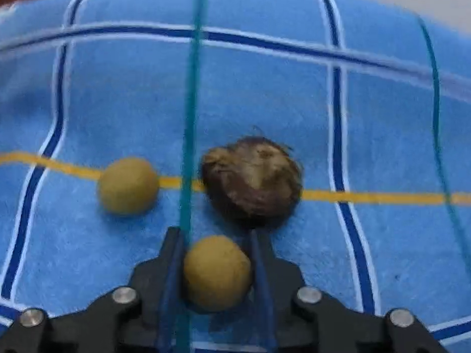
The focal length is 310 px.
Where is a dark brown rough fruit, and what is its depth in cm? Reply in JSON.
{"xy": [252, 183], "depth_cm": 12.1}
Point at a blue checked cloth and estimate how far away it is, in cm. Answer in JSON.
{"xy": [376, 117], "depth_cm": 15.8}
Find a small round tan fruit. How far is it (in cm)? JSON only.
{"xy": [217, 274], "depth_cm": 9.7}
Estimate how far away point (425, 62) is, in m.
0.161
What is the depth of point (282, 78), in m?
0.154
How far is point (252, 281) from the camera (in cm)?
10.2
